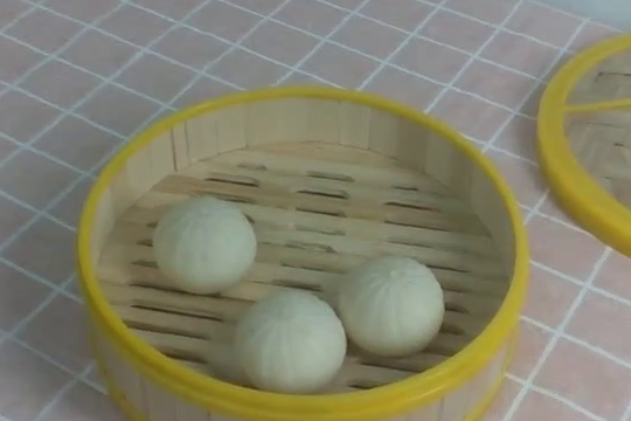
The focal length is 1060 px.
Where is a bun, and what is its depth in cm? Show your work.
Pixel: (291, 342)
Edges: (232, 333), (346, 349)
Size in pixels = √((346 - 232)² + (349 - 333)²) = 115 px
Actual size ≈ 5.1 cm
Depth = focal length × actual size / size in pixels = 1060 × 5.1 / 115 = 47.0 cm
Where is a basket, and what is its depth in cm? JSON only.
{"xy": [300, 402], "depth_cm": 44.5}
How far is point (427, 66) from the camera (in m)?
0.73
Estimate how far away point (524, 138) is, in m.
0.67
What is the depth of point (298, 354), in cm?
46.0
